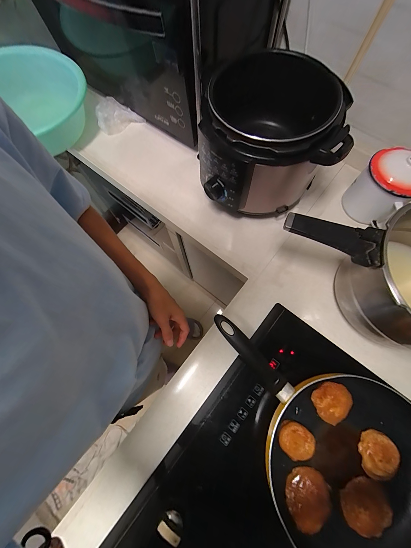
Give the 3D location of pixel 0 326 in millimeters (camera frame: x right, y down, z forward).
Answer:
(-141, 36, 149)

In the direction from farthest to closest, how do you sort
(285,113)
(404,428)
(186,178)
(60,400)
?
1. (186,178)
2. (285,113)
3. (404,428)
4. (60,400)

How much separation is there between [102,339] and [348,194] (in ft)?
2.065

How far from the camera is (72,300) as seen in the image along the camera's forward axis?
21.4 cm

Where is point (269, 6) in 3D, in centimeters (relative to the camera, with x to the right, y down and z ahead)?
(14.1, -58.7, 47.6)

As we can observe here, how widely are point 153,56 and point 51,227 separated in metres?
0.464

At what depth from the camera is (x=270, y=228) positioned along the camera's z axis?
54.9cm

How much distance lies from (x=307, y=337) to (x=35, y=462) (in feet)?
1.492

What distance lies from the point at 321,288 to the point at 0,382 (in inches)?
21.09

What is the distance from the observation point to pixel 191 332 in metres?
1.239

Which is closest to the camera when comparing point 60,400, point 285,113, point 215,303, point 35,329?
point 35,329

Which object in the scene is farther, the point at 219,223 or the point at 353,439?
the point at 219,223

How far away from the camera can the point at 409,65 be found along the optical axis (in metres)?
0.426

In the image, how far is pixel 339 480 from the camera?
1.221 feet

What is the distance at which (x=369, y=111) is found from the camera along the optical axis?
20.55 inches

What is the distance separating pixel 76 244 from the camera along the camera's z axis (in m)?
0.216

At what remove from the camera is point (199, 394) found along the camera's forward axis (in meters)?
0.439

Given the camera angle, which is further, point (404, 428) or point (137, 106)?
point (137, 106)

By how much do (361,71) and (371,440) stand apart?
2.454 feet

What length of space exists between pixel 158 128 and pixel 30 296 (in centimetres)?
65.4

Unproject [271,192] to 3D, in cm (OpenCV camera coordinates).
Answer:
(15.8, -19.6, 52.1)

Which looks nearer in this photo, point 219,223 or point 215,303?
point 219,223

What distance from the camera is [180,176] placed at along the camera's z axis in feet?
1.970
